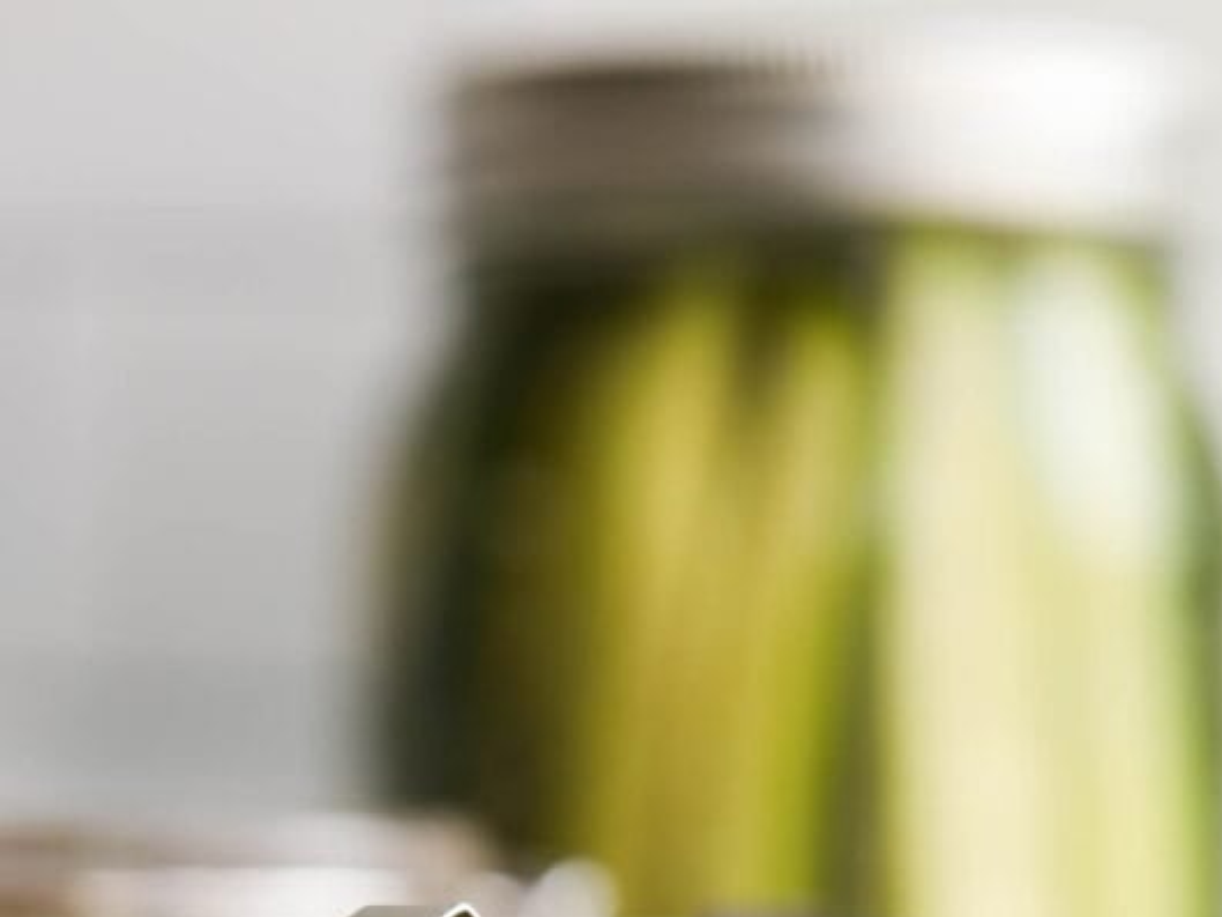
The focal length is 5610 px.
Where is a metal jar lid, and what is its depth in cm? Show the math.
Location: (825, 135)
Edges: (458, 151), (1195, 107)
Span in pixels = √((1195 - 458)² + (151 - 107)²) = 738 px
True span ≈ 8.7 cm
Depth = focal length · true span / span in pixels = 5610 · 8.7 / 738 = 66.1 cm
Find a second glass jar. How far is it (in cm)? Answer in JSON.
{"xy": [823, 497], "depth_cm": 64.8}
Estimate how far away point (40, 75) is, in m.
0.735
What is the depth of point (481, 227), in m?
0.678
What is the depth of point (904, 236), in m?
0.657
